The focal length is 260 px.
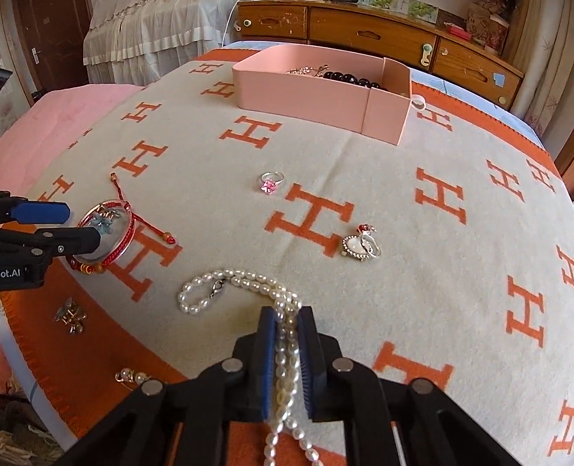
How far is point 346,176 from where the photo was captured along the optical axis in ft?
0.622

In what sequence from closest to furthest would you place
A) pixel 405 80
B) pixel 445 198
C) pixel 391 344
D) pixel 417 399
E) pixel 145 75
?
1. pixel 417 399
2. pixel 391 344
3. pixel 445 198
4. pixel 405 80
5. pixel 145 75

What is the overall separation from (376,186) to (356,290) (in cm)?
8.6

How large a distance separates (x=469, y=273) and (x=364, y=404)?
130 mm

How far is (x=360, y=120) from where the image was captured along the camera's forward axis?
214 mm

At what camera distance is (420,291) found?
0.443 feet

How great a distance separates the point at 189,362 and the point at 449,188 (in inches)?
8.80

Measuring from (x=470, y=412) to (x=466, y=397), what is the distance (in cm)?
1.0

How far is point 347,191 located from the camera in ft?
0.591

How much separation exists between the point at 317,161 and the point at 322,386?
166mm

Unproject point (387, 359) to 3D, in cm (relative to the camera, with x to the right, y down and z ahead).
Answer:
(5.1, 6.3, 11.4)

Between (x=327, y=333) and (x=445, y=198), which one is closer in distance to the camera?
(x=327, y=333)

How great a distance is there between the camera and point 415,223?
0.164m

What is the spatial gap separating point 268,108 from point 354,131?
0.088 m

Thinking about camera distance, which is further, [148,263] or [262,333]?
[148,263]

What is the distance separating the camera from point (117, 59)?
114.1 centimetres

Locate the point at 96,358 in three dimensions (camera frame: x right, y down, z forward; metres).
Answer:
(-0.111, 0.072, 0.109)

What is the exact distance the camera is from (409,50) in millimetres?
696

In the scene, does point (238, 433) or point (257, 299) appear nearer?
point (238, 433)

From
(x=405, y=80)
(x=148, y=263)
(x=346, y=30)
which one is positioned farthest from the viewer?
(x=346, y=30)

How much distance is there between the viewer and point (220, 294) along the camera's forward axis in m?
0.136

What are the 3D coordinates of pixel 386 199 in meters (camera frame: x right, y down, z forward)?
(0.070, -0.024, 0.176)

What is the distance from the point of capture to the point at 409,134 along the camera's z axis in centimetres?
23.0
